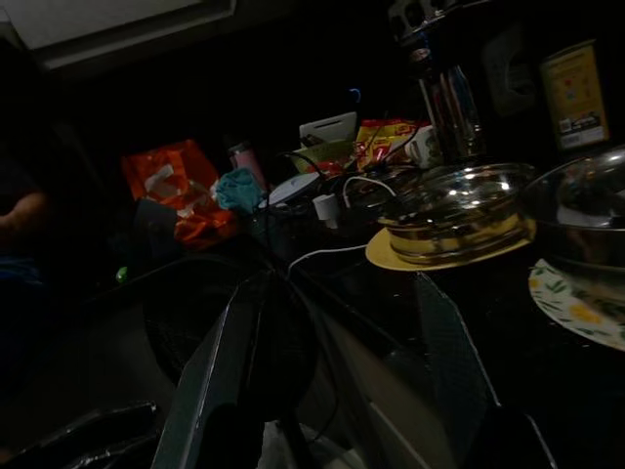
Estimate the camera's range to the spot at column 205, row 223. Roughly is fine.
roughly 1144 mm
the depth at the spot at column 140, row 159? Roughly is fine.
roughly 1118 mm
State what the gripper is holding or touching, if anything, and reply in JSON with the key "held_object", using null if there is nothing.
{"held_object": null}
Compute the depth of the spot at column 129, row 49 in camera coordinates. Roughly is fine.
roughly 1154 mm
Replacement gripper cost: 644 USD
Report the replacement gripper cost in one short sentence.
The replacement gripper costs 644 USD.
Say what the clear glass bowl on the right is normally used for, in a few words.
Holding or serving food
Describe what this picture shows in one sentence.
A dimly lit dark countertop holds glass bowls on mats, a white cable, an orange bag, a blue cloth and assorted other items, with the two jaws of a gripper in the foreground.
Am I right that the orange bag located at column 176, row 186 is closer to the camera than the spot at column 338, row 227, or not?
no
